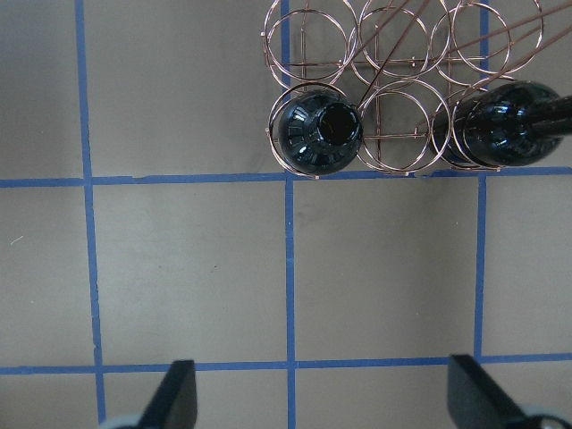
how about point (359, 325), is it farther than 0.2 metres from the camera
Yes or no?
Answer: Yes.
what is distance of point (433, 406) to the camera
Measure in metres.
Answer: ~0.536 metres.
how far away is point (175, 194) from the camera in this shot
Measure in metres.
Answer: ~0.506 metres.
